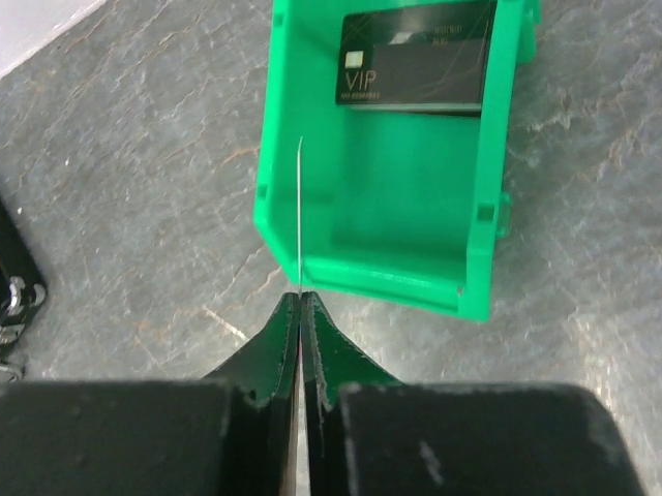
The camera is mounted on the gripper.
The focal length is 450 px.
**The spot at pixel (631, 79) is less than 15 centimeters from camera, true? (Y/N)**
N

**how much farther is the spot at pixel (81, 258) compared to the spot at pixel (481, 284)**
around 21.1 centimeters

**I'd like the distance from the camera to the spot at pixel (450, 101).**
around 24.4 centimeters

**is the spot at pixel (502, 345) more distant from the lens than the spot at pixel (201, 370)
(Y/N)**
N

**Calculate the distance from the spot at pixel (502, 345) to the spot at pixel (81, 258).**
around 38.1 centimeters

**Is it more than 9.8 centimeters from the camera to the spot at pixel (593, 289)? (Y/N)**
Y

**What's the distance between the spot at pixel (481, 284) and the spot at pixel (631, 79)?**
around 13.2 centimeters

